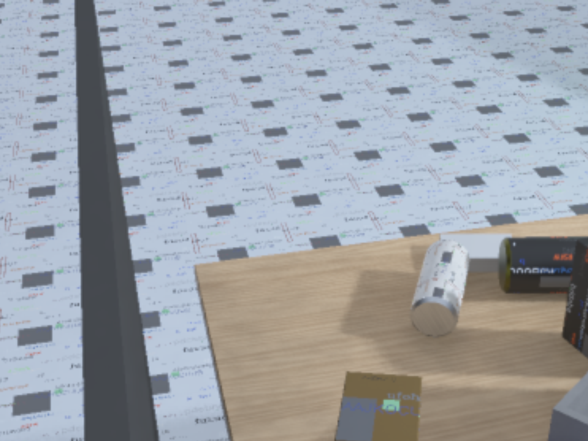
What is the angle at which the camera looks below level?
Approx. 29°

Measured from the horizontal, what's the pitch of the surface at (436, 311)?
Approx. 89°

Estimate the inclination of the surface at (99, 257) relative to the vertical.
Approx. 90°

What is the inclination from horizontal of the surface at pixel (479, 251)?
Approx. 2°

